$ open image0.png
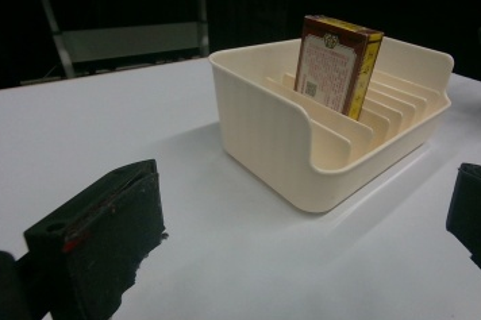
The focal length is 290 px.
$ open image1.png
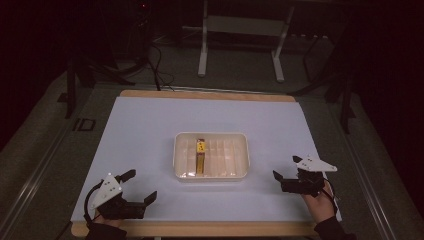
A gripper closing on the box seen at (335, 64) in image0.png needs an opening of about sixty-five millimetres.
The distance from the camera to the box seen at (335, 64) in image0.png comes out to two hundred thirty-six millimetres.
